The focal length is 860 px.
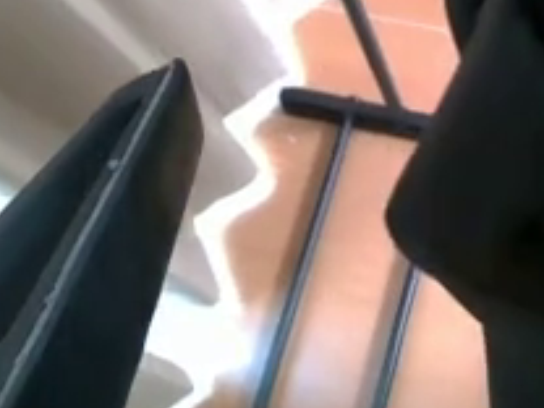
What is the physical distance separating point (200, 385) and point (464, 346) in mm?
383

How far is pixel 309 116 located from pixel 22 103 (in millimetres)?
577

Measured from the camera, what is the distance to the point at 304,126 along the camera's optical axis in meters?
1.356

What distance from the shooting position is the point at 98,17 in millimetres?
893

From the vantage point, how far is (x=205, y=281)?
4.198 ft

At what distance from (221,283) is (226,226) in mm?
88

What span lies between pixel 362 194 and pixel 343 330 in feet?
0.666

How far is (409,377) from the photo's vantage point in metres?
1.182

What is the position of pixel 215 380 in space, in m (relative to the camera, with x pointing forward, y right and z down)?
(1.282, -0.071, 0.249)

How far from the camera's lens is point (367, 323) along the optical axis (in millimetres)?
1224

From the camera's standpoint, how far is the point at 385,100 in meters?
1.224

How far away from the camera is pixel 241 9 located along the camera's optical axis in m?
1.129

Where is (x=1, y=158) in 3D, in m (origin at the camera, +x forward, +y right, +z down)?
(0.848, -0.241, -0.045)

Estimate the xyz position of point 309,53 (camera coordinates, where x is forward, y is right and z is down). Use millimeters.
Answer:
(1376, 63, -243)

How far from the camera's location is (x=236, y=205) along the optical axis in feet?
4.366

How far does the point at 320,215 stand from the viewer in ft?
4.220
